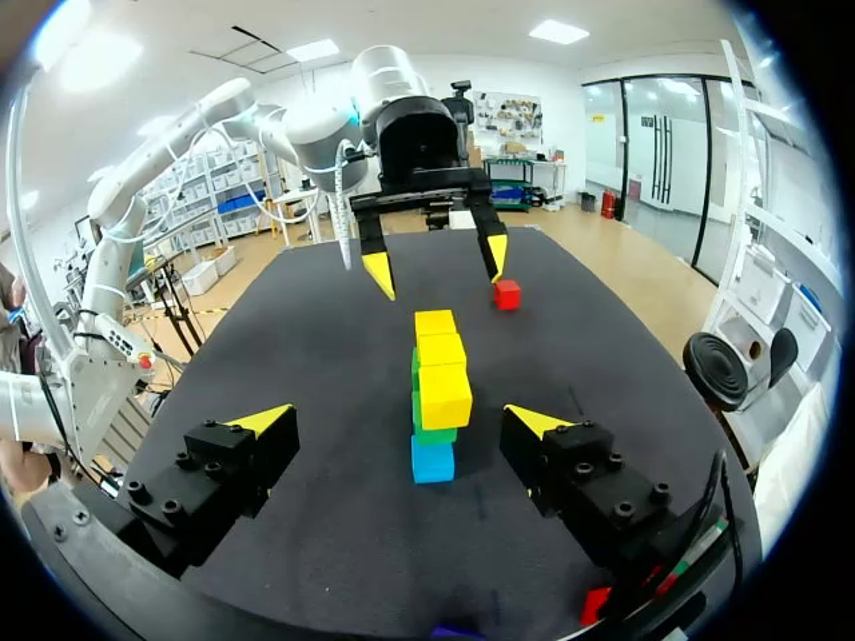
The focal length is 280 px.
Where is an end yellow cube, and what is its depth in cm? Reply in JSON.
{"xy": [437, 321], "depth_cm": 22.1}
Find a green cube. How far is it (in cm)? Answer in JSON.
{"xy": [425, 437], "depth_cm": 18.6}
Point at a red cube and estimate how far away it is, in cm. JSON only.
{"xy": [505, 290], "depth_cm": 36.8}
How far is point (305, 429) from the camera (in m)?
0.241
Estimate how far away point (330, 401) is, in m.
0.270
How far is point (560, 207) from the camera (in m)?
3.749
